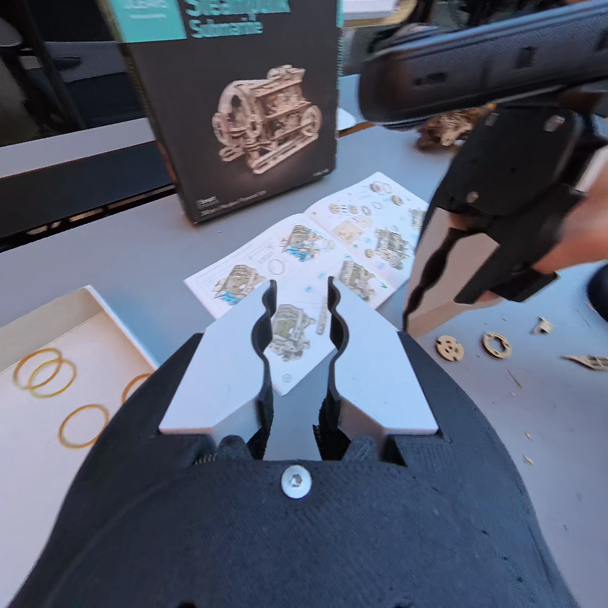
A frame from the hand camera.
### what depth is the point at x=3, y=87 at
169.0 centimeters

### Roughly how far is the point at x=423, y=108 from the point at x=3, y=87 in the actual scene?
291.7 centimeters

### Estimate the distance from the camera to the point at x=44, y=327.
18.6 centimeters

### Can you tell how far the point at x=194, y=72 is from the camera?
19.7 centimeters

### Hey, which is nearer the camera, the point at x=51, y=474 or the point at x=266, y=105?
the point at x=51, y=474

